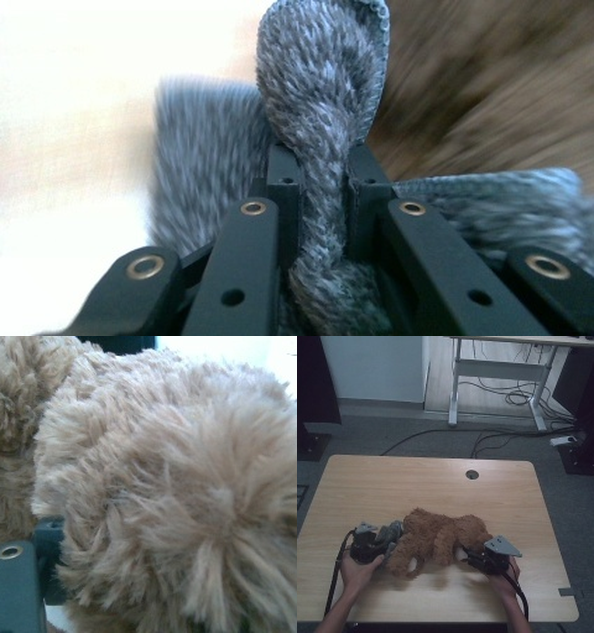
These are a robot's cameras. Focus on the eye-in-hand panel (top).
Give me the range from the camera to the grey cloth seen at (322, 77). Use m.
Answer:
roughly 0.098 metres
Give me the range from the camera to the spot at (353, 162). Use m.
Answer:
roughly 0.095 metres
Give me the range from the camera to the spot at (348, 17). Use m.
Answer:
roughly 0.103 metres
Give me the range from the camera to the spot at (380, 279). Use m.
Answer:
roughly 0.081 metres
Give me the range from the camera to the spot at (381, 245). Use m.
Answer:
roughly 0.083 metres
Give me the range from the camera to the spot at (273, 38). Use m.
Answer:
roughly 0.100 metres
